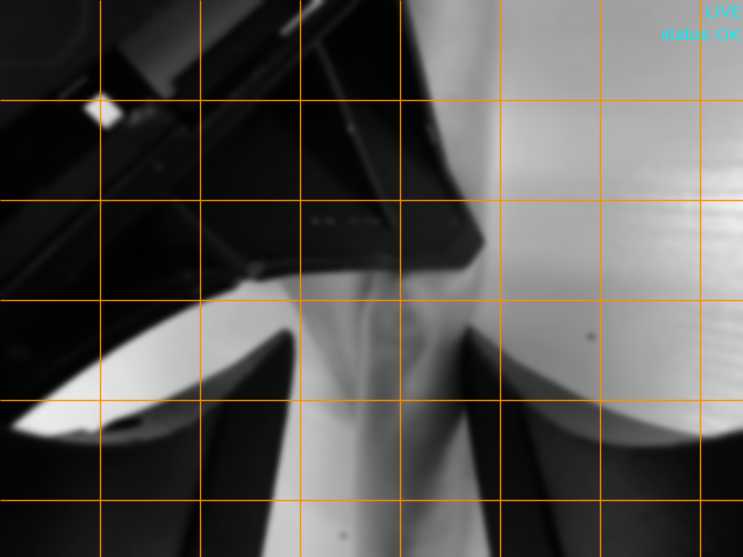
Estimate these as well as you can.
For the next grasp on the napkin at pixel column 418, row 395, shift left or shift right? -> right
